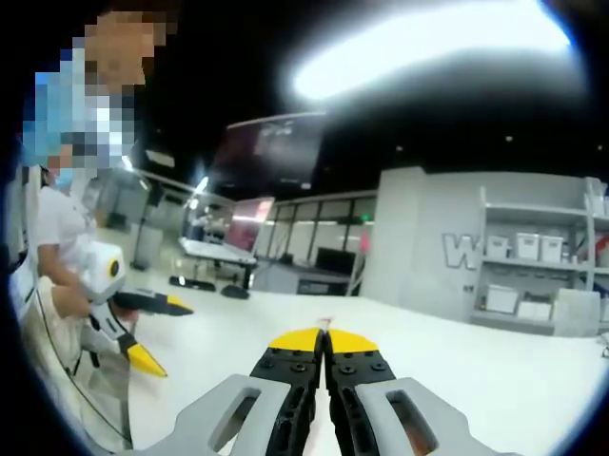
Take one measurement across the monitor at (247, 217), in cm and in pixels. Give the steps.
Physical span ≈ 22.6 cm
Opposite edges: (236, 247), (256, 198)
Span in pixels = sqrt((256 - 236)^2 + (247 - 198)^2) = 53 px
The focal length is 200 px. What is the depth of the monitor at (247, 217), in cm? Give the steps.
Depth = focal length * physical span / span in pixels = 200 * 22.6 / 53 = 85.3 cm
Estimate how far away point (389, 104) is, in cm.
195.0
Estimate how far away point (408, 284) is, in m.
2.572
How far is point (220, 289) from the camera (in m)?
0.659
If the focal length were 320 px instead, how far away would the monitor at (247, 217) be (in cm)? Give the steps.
Depth = focal length * physical span / span in pixels = 320 * 22.6 / 53 = 136.5 cm
